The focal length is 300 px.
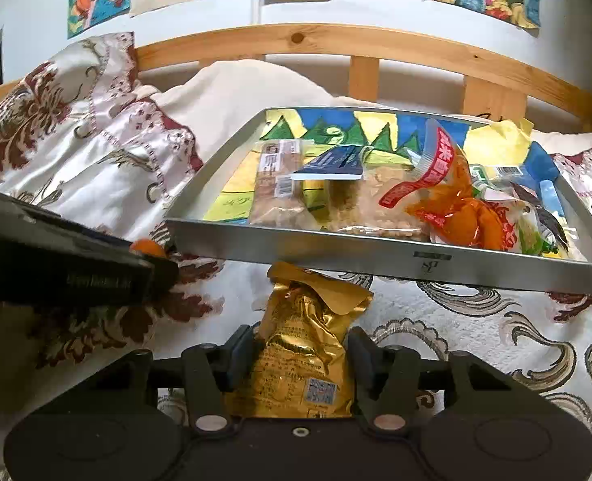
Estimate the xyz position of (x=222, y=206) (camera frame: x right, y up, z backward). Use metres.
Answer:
(-0.066, 0.031, -0.267)

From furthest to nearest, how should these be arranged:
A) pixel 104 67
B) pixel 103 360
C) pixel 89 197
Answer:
pixel 104 67 → pixel 89 197 → pixel 103 360

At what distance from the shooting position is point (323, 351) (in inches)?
5.02

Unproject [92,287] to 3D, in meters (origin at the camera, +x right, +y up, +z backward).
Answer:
(-0.069, -0.014, -0.085)

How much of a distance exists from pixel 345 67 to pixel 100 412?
512 millimetres

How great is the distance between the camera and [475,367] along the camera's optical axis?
0.072 m

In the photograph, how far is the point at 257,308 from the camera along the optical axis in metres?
0.172

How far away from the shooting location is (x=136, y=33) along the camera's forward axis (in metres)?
0.488

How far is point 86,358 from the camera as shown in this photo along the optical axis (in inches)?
5.12

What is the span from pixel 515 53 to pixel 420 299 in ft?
1.799

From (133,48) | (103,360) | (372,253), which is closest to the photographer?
(103,360)

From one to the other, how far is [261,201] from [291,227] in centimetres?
3.2

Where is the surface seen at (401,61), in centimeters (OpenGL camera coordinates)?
(16.1, 28.2, -39.4)

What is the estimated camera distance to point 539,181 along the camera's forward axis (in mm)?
241

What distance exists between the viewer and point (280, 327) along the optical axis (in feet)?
0.455

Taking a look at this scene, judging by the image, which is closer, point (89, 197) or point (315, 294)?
point (315, 294)

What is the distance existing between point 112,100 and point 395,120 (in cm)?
39.2

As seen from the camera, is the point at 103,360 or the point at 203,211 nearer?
the point at 103,360

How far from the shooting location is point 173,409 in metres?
0.106

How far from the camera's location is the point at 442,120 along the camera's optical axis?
13.34 inches

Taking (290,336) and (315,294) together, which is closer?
(290,336)

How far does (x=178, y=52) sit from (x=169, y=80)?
0.194 ft

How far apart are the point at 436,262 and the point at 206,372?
15.0 cm
